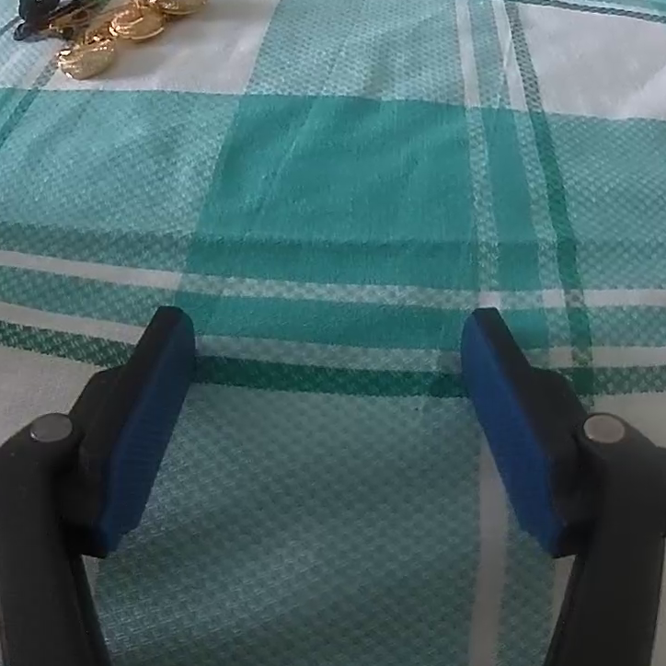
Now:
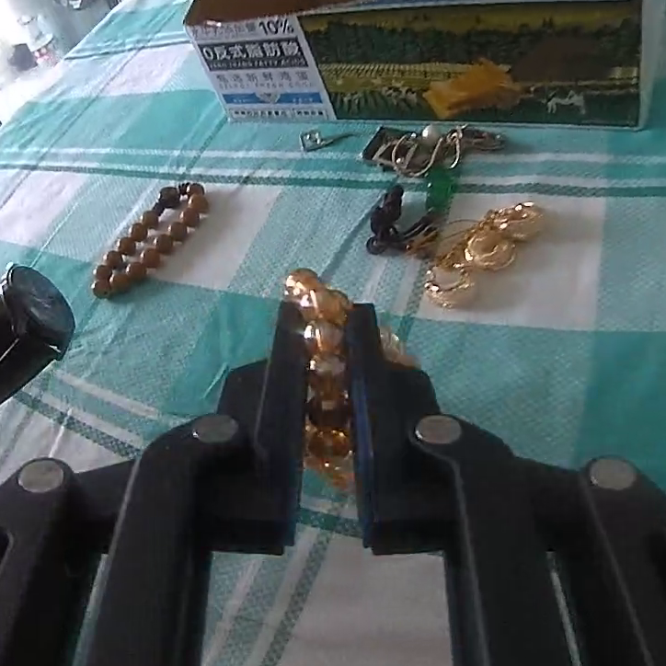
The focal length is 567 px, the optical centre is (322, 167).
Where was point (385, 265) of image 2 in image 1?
[27, 48]
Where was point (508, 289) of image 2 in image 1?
[149, 58]
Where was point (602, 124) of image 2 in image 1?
out of view
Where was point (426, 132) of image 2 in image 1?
out of view
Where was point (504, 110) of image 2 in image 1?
out of view
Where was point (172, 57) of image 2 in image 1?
out of view
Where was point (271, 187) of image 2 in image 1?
out of view
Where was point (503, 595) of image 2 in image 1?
on the gripper
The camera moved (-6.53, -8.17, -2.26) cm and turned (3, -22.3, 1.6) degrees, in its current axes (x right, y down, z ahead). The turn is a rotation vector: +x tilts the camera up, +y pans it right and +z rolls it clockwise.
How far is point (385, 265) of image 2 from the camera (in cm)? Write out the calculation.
In image 1: (27, 48)
Lens distortion: too large to triangulate
Depth by eye ≈ 26.6 cm
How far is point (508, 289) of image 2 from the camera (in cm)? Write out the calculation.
In image 1: (149, 58)
Lens distortion: too large to triangulate
Depth by eye ≈ 23.5 cm
